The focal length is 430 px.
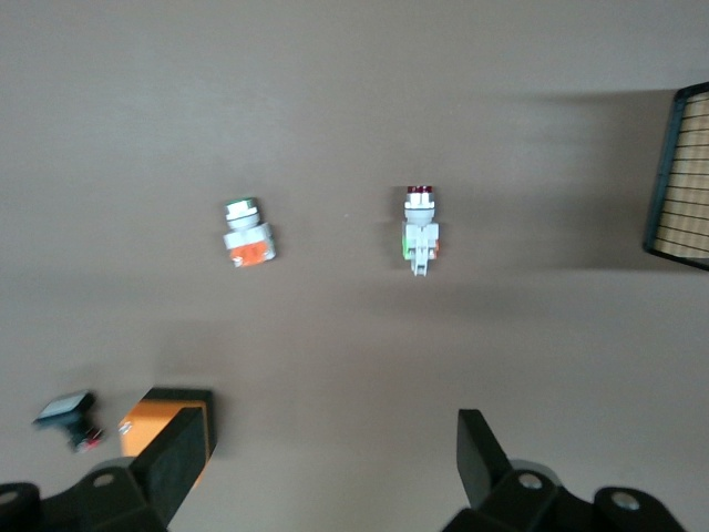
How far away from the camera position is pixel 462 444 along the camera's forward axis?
14.3 cm

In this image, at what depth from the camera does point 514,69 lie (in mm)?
399

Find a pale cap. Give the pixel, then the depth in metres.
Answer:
(65, 411), 0.453 metres

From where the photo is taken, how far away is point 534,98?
405 mm

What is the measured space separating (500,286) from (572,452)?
228mm

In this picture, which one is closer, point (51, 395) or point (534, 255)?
point (534, 255)

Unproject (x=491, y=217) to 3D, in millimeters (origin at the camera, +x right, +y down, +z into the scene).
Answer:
(135, -53, 433)

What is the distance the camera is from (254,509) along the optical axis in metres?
0.519

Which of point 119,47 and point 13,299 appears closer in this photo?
point 119,47

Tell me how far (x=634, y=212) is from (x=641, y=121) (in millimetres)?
88

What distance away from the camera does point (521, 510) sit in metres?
0.094

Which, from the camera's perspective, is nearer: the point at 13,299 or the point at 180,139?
the point at 180,139

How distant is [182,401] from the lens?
0.453m

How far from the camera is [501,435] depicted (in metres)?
0.495

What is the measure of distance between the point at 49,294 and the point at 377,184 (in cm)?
36.3

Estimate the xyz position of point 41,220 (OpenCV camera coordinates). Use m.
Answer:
(-0.320, -0.051, 0.430)

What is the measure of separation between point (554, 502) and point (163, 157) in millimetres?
428

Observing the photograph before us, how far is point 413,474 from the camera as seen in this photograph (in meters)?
0.508

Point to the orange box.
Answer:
(165,419)
